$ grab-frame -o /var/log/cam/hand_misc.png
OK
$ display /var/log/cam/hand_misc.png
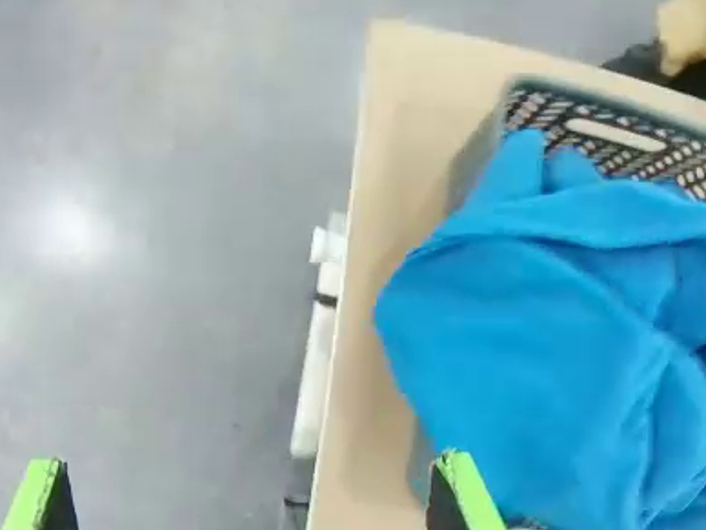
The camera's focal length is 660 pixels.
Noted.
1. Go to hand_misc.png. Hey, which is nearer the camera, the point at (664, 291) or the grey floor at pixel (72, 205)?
point at (664, 291)
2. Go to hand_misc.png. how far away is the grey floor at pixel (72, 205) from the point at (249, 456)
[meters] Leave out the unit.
0.64
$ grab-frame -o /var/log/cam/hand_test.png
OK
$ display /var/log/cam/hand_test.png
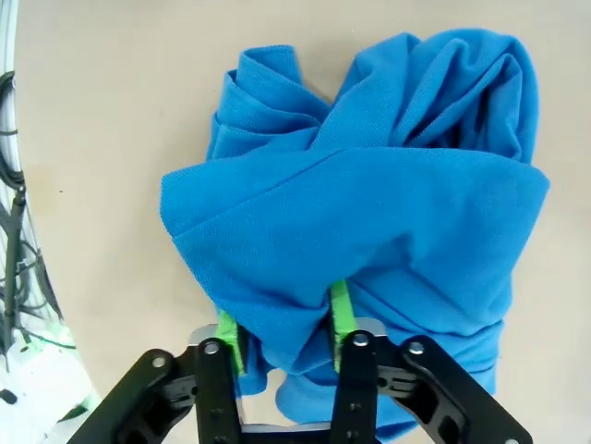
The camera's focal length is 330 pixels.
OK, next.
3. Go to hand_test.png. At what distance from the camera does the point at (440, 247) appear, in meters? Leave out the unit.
0.11
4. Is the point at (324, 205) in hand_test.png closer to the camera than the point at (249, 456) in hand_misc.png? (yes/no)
Yes
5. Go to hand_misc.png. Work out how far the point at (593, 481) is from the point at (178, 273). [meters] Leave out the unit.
1.11
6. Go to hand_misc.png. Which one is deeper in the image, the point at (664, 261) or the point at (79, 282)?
point at (79, 282)
